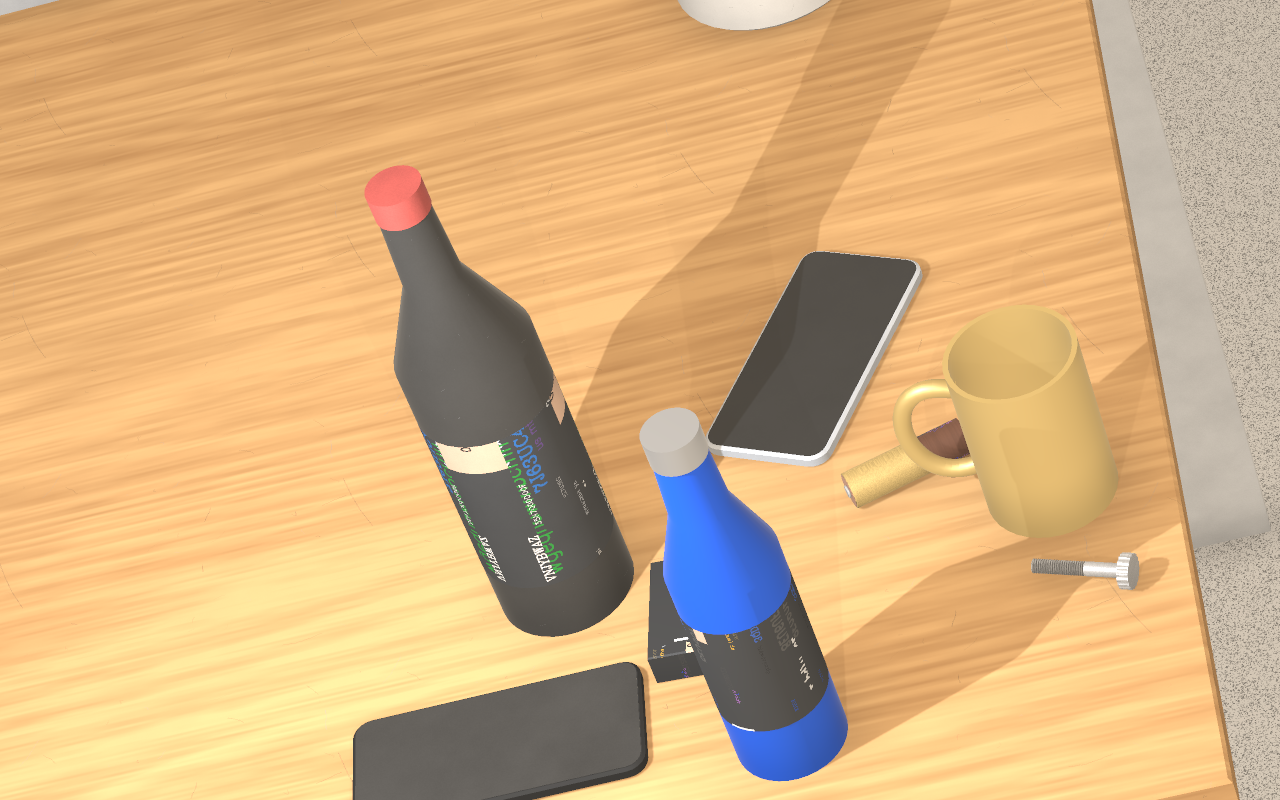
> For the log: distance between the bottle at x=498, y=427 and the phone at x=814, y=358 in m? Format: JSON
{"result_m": 0.26}
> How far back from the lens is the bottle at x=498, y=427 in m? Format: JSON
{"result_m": 2.23}
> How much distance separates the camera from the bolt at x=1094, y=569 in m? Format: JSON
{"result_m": 2.24}
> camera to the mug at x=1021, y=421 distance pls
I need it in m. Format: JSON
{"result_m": 2.22}
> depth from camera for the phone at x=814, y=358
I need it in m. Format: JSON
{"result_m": 2.42}
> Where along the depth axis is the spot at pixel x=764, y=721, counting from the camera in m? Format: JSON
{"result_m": 2.18}
